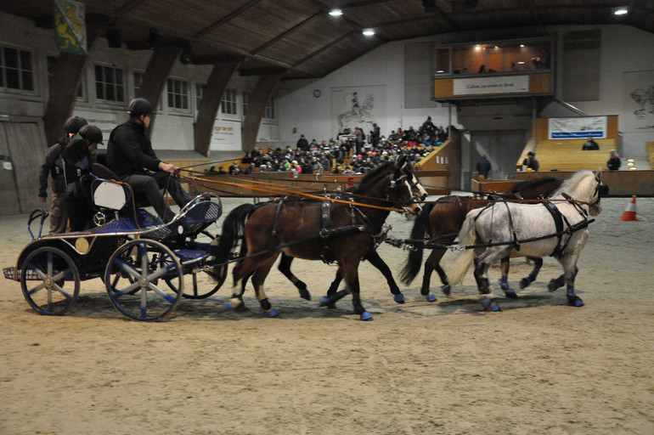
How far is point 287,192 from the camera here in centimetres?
646

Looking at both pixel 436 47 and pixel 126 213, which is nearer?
pixel 126 213

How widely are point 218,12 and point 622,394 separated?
1940cm

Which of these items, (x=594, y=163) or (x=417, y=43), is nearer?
(x=594, y=163)

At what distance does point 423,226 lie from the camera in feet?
23.7

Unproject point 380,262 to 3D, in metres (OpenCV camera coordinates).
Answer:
(0.61, 0.51, 6.51)

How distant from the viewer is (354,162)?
24.4 meters

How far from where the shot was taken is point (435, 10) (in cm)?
2266

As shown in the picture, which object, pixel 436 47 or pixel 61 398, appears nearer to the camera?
pixel 61 398

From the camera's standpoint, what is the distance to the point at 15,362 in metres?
4.59

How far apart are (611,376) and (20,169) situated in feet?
60.7

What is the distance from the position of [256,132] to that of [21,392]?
26.6 metres

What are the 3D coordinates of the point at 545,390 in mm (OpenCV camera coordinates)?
(1493, 1180, 3926)

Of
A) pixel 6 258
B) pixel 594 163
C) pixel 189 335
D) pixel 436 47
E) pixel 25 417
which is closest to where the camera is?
pixel 25 417

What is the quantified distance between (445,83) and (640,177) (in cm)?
1081

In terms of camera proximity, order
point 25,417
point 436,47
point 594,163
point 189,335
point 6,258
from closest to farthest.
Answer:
point 25,417 < point 189,335 < point 6,258 < point 594,163 < point 436,47

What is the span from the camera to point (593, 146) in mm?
24719

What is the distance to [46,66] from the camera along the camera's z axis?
19.4 meters

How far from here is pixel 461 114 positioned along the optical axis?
100.0 ft

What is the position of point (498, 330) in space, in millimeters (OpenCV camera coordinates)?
(1634, 1075, 5492)

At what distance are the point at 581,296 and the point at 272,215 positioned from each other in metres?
3.91

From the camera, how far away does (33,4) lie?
1741cm

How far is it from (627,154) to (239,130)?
63.1 ft
